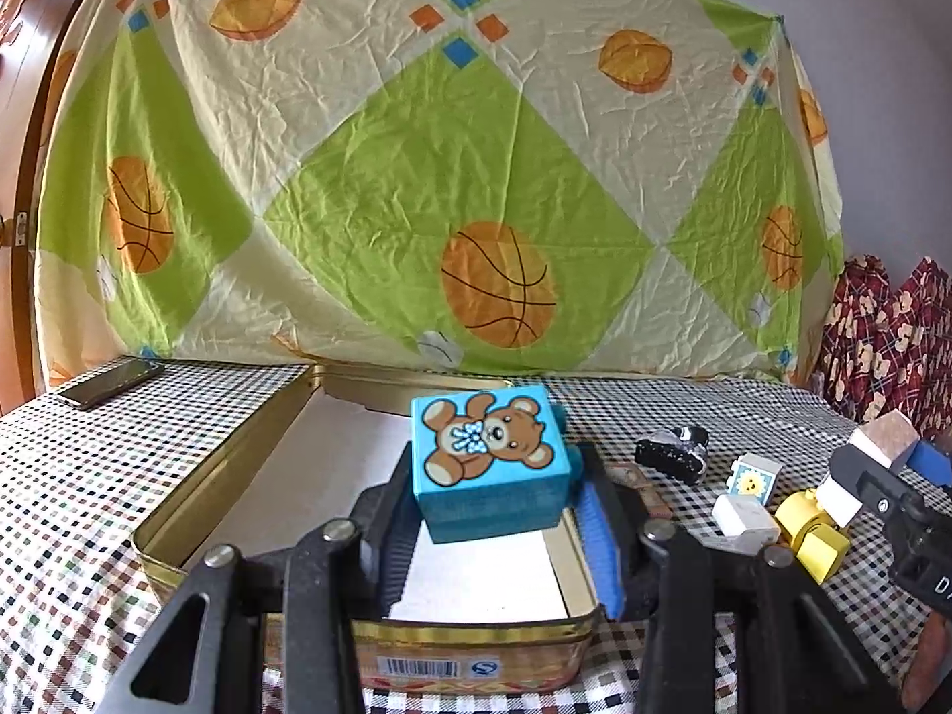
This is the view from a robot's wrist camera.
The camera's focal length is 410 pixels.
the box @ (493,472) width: 1.5 in.
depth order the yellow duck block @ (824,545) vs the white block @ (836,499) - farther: The yellow duck block.
